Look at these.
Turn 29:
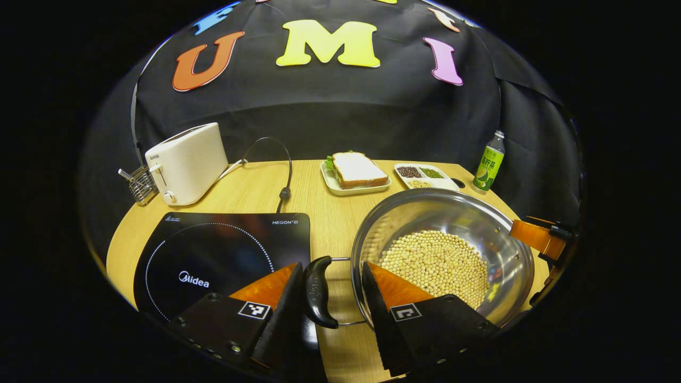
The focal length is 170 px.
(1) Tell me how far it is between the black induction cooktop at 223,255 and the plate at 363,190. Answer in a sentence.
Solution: The vector from the black induction cooktop at 223,255 to the plate at 363,190 has a length of 0.264 metres.
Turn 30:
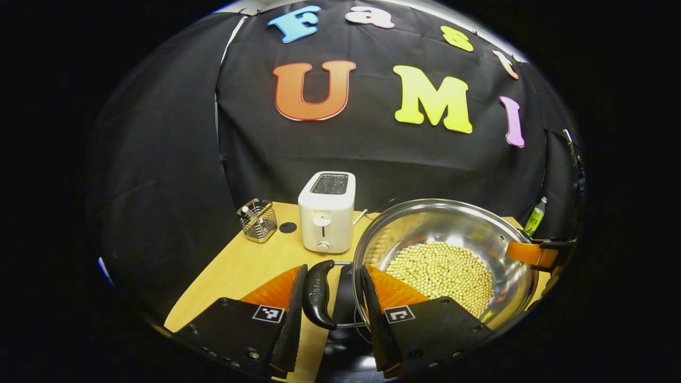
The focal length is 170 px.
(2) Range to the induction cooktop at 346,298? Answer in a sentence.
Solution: The distance between the lens and the induction cooktop at 346,298 is 0.230 metres.
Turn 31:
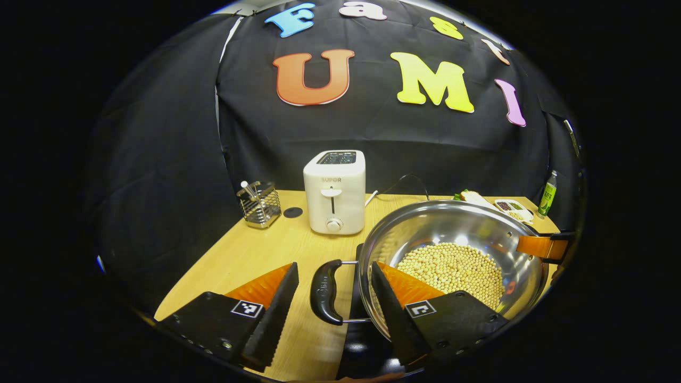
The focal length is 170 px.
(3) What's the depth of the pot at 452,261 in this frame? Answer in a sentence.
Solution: Relative to the camera, the pot at 452,261 sits at a depth of 0.188 metres.
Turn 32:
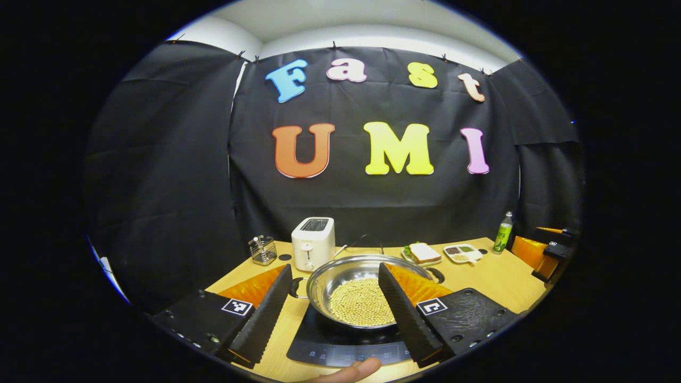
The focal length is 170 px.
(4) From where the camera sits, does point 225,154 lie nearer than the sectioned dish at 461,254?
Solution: no
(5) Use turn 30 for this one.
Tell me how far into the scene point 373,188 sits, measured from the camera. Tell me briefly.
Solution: The camera sees point 373,188 at a depth of 0.622 metres.
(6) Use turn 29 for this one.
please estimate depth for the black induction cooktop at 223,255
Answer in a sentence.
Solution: Looking through the camera, the black induction cooktop at 223,255 is about 0.144 metres away.
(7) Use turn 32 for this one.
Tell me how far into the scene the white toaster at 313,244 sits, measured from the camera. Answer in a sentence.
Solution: The white toaster at 313,244 lies at roughly 0.475 metres from the camera.
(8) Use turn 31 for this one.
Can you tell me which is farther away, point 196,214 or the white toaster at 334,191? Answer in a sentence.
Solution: Between point 196,214 and the white toaster at 334,191, the object deeper in the scene is point 196,214.
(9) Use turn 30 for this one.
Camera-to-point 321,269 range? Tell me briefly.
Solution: Along the camera's viewing axis, point 321,269 is 0.131 metres out.
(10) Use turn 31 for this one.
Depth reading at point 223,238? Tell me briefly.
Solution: From the lens, point 223,238 is about 0.304 metres away.
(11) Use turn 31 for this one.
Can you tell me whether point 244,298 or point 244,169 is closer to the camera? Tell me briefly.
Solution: Depth-wise, of point 244,298 and point 244,169, the nearer is point 244,298.
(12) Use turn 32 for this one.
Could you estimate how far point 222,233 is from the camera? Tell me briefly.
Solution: The camera sees point 222,233 at a depth of 0.665 metres.
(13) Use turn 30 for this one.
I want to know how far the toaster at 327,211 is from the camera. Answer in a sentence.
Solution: The toaster at 327,211 lies at roughly 0.318 metres from the camera.
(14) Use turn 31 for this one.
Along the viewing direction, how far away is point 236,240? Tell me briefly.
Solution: In camera coordinates, point 236,240 has a depth of 0.305 metres.
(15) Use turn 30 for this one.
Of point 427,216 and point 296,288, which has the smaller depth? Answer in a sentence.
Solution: Looking at point 427,216 and point 296,288, the camera sits closer to point 296,288.
